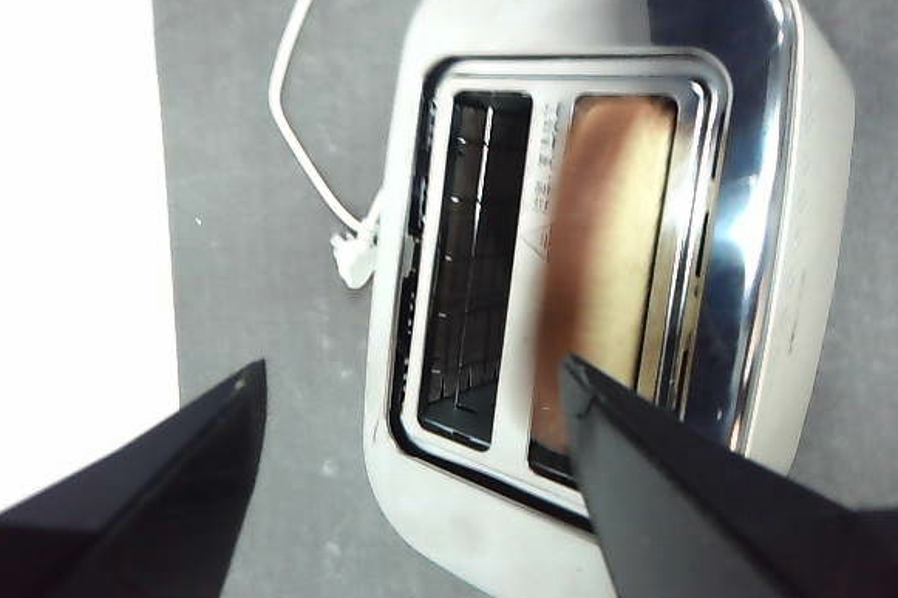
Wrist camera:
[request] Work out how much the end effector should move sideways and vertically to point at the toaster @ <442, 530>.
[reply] Right by 0.4 inches / down by 5.4 inches
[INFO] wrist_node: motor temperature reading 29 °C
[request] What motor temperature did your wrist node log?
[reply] 29 °C
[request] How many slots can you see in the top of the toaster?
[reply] The toaster has two slots.
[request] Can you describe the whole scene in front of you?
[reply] I'm looking down at a white and shiny silver toaster on a grey surface, with bread in its right slot and the left slot empty. A white cord with a plug lies to the left of the toaster. My two dark gripper fingers reach in from the bottom of the view.
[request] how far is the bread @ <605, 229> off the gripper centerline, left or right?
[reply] Right by 2.6 inches
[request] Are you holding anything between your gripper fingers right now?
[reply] No, my gripper fingers are open with nothing held between them.
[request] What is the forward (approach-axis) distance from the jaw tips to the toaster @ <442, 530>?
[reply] Approximately 4.3 inches
